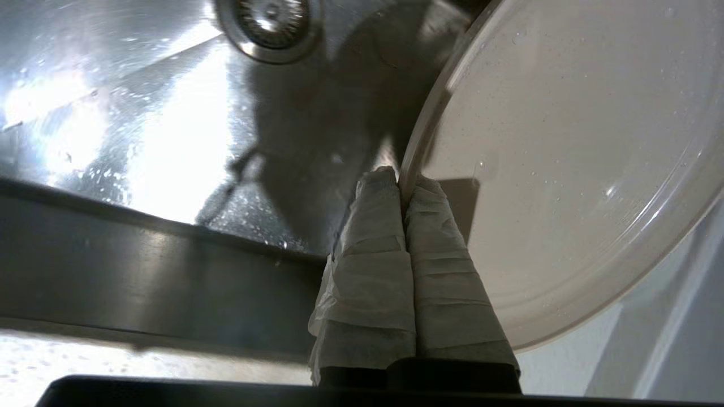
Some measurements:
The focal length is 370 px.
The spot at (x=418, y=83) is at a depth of 46.1 centimetres.
